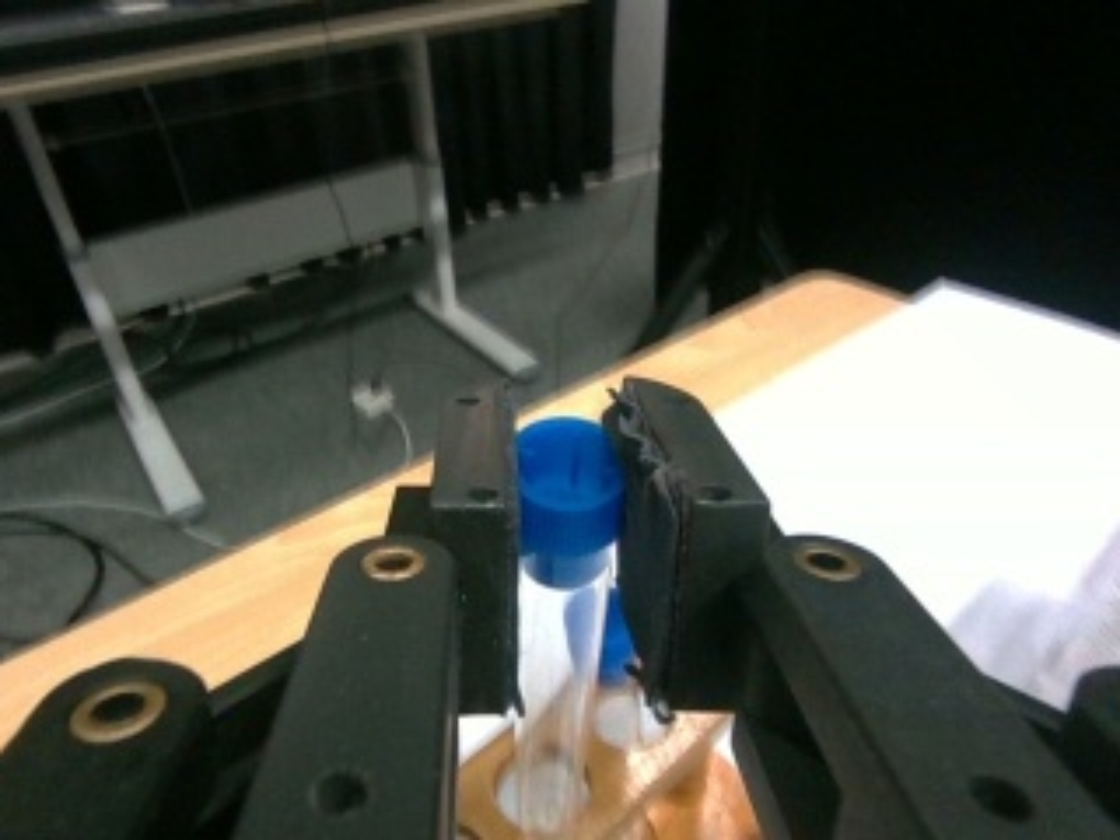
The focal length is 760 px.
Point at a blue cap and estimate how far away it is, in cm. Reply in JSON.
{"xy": [568, 460], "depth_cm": 9.1}
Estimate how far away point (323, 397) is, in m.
1.65
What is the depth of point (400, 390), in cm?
164.2
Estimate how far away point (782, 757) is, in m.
0.07
